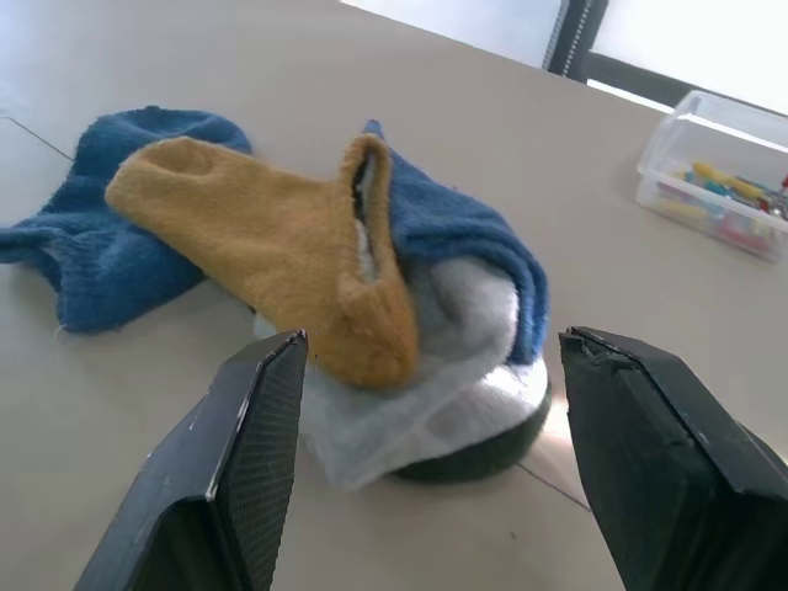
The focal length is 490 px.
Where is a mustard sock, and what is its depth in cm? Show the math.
Pixel: (269, 230)
Opposite edges: (243, 299), (369, 135)
Size in pixels = sqrt((369 - 243)^2 + (299 - 135)^2) = 207 px
True size ≈ 7.7 cm
Distance = focal length * true size / size in pixels = 490 * 7.7 / 207 = 18.2 cm
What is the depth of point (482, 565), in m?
0.137
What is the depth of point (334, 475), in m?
0.139
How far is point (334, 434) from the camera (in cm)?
14.0
